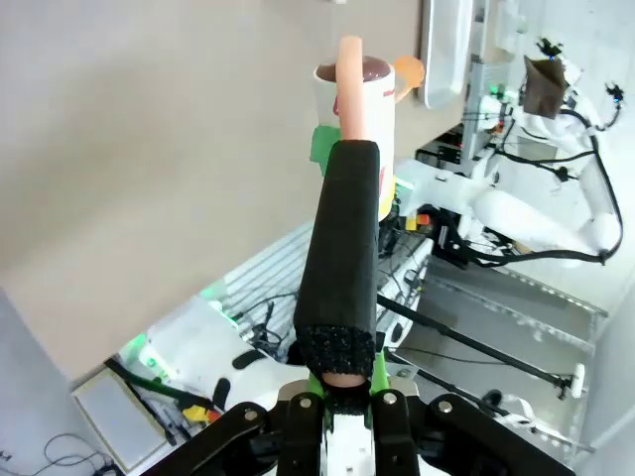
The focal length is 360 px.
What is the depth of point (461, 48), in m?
0.82
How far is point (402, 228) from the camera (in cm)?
124.9
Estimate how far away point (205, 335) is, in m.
0.55
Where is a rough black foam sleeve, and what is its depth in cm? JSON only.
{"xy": [333, 319], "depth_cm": 8.4}
